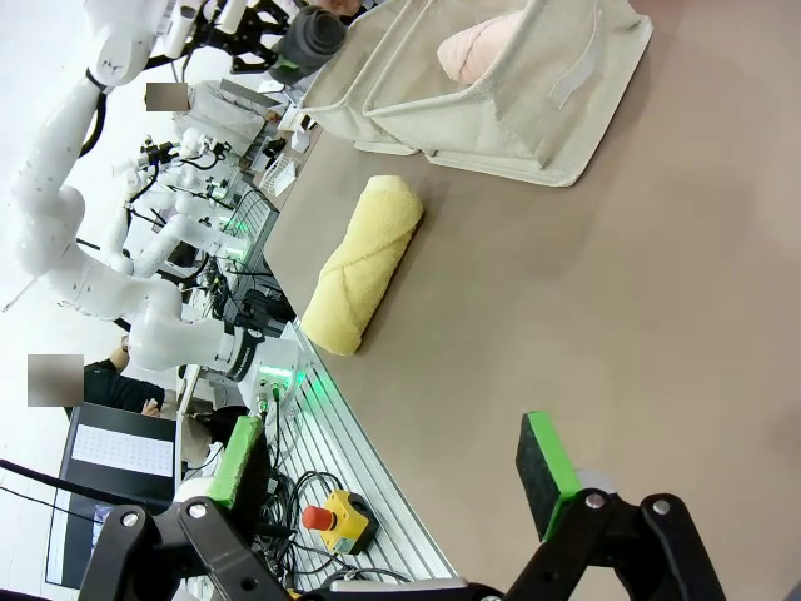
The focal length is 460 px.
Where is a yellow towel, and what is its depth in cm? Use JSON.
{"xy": [354, 278], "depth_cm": 53.0}
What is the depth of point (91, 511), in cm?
87.2
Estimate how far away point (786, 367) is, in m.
0.190
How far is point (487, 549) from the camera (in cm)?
31.3
